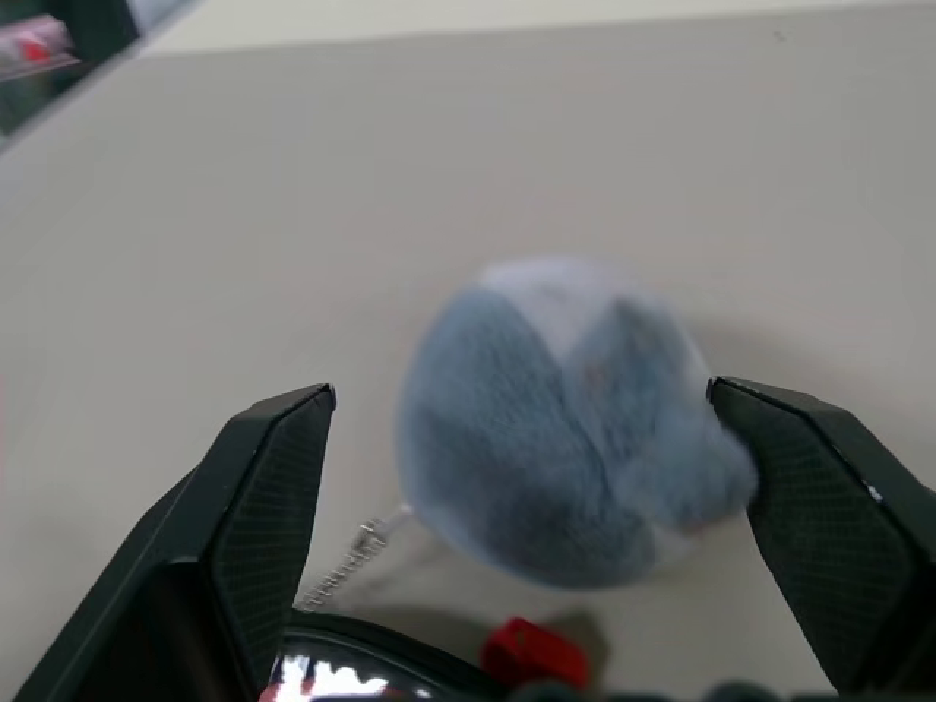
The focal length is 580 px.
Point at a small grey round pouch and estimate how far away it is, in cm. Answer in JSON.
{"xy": [562, 426], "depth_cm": 9.4}
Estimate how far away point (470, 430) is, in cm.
10.3
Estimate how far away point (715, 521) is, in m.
0.09
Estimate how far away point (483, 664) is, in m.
0.13
